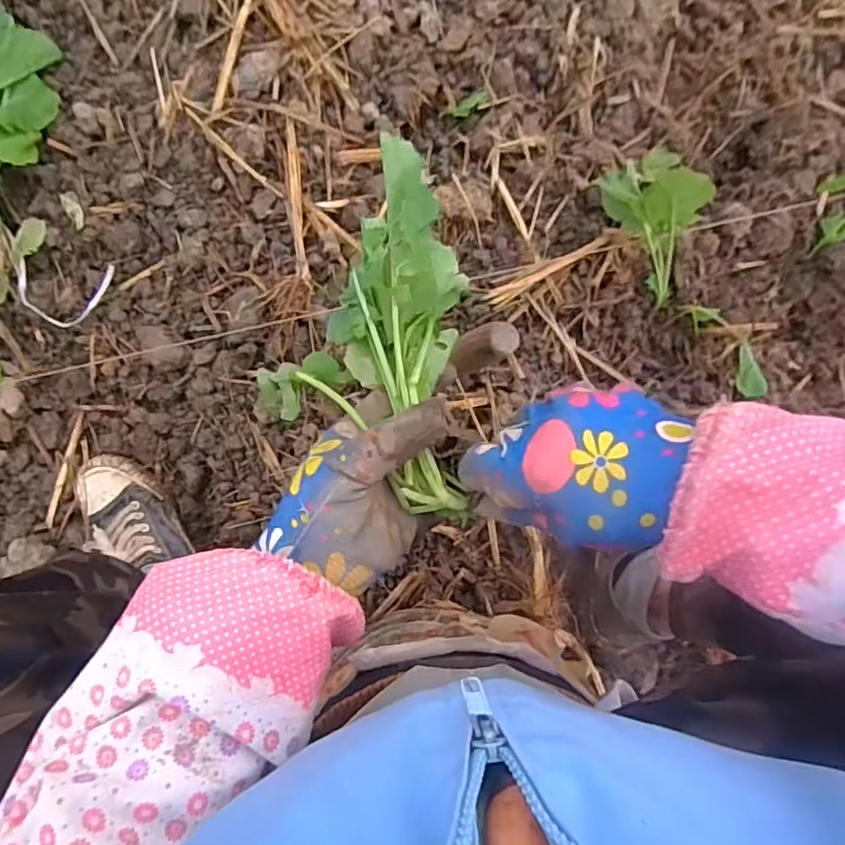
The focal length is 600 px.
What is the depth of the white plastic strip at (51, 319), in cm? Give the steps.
Opposite edges: (15, 274), (115, 274)
Actual size ~ 10.0 cm
Size in the image = 115 - 15 = 100 px
Distance = focal length * actual size / size in the image = 600 * 10.0 / 100 = 60.0 cm
